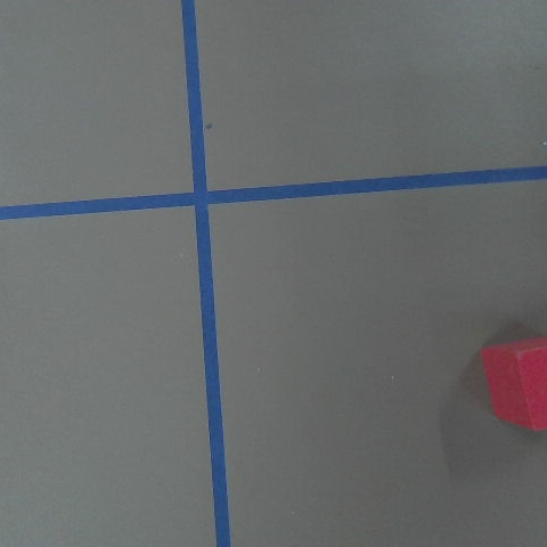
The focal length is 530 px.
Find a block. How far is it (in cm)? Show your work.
Location: (528, 382)
Edge pixels: (526, 339), (526, 427)
Size in pixels = 427 - 339 = 88 px
Real size ≈ 6.0 cm
Distance = focal length · real size / size in pixels = 530 · 6.0 / 88 = 36.1 cm
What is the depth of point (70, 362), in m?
0.403
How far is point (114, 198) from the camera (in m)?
0.412
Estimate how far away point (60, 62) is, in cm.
42.5
